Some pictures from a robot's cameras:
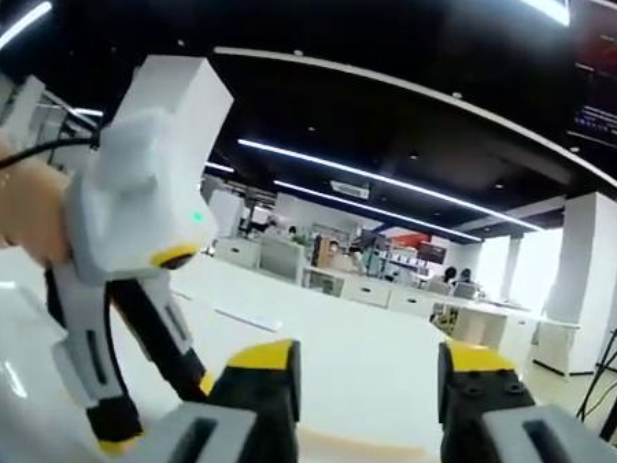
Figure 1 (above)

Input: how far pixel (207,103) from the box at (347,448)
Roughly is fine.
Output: around 3.9 m
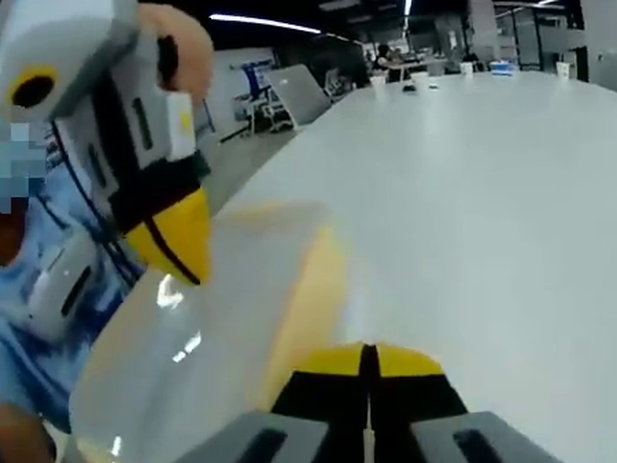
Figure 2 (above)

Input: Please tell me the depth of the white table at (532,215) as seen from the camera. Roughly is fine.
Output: around 0.2 m
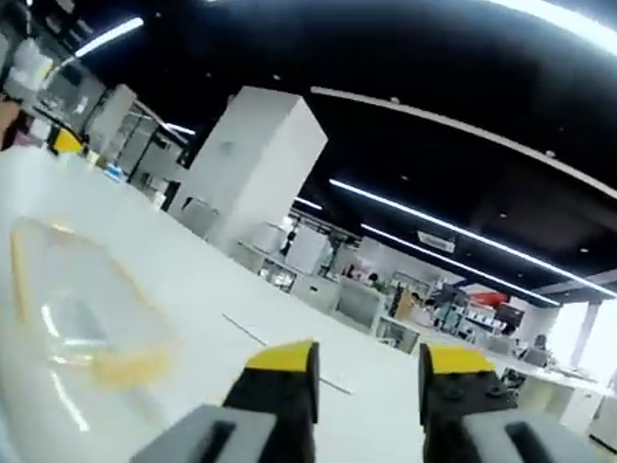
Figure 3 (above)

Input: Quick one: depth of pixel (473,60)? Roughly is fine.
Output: around 1.7 m
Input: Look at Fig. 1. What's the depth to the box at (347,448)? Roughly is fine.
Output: around 0.2 m
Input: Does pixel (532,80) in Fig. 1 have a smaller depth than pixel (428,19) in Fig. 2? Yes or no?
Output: yes
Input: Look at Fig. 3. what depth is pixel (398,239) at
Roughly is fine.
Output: around 4.7 m
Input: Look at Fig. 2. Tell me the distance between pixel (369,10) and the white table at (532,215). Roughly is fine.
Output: around 6.6 m
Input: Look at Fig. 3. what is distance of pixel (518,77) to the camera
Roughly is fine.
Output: around 1.6 m
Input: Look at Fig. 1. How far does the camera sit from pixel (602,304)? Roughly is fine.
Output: around 2.3 m
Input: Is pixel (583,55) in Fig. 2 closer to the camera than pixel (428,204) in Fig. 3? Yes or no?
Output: yes
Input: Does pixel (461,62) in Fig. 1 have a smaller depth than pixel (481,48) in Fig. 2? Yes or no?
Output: yes
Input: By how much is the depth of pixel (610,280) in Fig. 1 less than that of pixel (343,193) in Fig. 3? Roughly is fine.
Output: 2.9 m
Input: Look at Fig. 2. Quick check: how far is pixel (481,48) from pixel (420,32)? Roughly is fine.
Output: around 1.4 m
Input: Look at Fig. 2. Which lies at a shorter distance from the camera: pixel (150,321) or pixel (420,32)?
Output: pixel (150,321)
